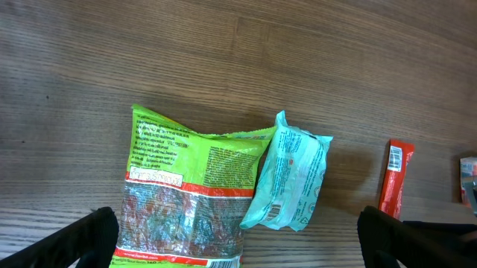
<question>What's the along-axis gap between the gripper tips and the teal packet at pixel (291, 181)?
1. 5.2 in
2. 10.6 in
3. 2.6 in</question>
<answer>1</answer>
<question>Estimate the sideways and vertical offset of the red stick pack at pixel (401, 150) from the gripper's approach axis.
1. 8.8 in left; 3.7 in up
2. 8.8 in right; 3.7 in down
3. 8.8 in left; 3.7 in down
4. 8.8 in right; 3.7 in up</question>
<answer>2</answer>
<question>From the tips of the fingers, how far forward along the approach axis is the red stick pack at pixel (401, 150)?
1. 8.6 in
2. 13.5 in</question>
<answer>1</answer>
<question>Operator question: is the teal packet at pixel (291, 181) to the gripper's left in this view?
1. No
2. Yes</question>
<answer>1</answer>
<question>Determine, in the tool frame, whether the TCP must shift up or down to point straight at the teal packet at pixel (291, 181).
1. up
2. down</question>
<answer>2</answer>
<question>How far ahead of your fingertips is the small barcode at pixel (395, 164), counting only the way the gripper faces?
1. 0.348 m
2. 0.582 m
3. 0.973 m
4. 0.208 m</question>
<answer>4</answer>
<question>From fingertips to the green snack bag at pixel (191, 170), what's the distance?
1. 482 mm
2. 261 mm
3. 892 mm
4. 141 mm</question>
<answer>4</answer>
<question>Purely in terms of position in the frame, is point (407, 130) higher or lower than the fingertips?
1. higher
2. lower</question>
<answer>1</answer>
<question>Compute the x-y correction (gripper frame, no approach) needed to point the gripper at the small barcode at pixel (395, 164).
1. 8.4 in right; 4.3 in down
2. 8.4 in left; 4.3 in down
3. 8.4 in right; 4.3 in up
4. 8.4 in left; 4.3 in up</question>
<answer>1</answer>
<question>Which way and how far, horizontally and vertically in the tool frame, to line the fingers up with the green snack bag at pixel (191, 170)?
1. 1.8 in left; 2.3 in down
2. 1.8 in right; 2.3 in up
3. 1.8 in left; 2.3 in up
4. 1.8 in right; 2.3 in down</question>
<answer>1</answer>
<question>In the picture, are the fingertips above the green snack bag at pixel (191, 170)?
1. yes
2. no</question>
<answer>2</answer>
